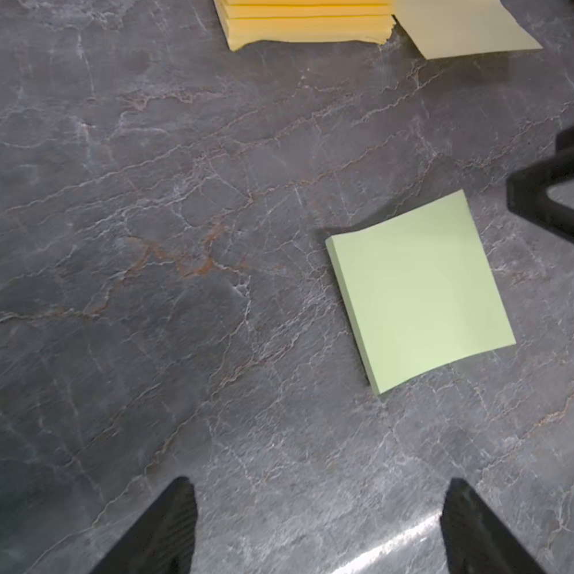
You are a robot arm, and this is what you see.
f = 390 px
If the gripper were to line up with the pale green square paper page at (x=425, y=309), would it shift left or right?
right
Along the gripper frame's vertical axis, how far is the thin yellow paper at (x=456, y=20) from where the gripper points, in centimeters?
11.7 centimeters up
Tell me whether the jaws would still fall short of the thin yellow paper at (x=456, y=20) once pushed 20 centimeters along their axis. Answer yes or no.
yes
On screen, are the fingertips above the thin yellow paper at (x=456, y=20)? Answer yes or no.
no
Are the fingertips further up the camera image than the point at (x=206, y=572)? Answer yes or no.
yes
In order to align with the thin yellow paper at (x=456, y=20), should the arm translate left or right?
right
